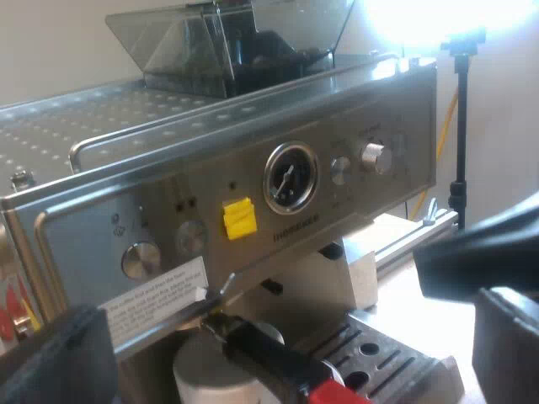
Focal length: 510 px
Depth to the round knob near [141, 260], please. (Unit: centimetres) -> 24.9 cm
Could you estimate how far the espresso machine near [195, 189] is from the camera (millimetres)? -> 262 mm
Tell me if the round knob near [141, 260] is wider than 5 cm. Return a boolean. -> false
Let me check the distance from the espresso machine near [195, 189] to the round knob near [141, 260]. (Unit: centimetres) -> 4.5 cm
